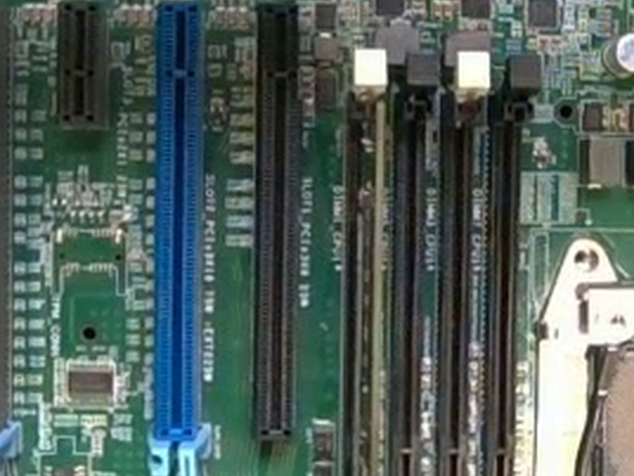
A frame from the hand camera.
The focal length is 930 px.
In this image, the depth of pixel <81, 174> is roughly 20 cm.
In the real scene, pixel <599, 387> and pixel <602, 299> are separated by 2 cm, point to point.
Pixel <602, 299> lies at roughly 21 cm from the camera.
Relative to the camera, pixel <10, 152> sits at a depth of 20 cm.
From the lens, pixel <202, 17> is about 20 cm away.
